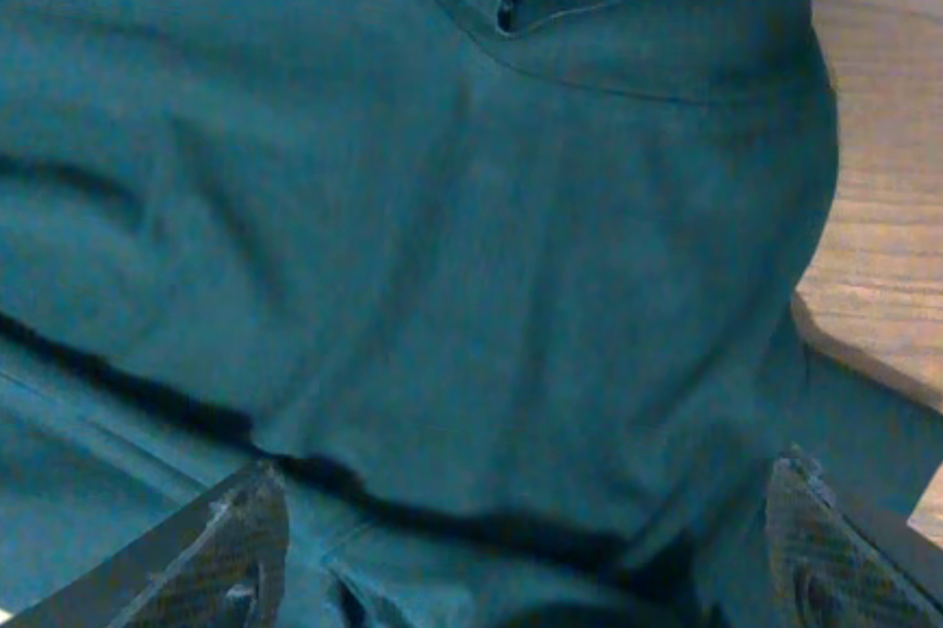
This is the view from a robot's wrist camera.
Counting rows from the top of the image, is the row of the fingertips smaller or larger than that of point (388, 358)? larger
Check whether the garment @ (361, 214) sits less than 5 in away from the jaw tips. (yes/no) no
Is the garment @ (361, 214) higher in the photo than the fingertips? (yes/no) yes
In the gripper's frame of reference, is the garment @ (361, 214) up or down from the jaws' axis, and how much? down 1.5 in
